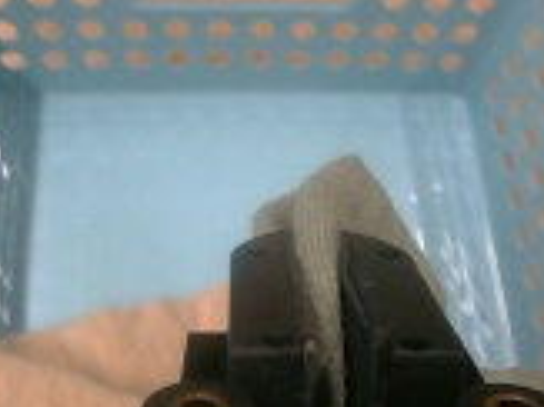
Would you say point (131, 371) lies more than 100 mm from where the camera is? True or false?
true
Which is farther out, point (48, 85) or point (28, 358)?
point (48, 85)
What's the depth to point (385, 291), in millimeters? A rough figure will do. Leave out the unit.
88
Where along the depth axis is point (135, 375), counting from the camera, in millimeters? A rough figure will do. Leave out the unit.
220
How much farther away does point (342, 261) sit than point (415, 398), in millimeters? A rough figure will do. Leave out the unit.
24
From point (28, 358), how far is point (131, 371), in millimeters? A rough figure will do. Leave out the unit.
32
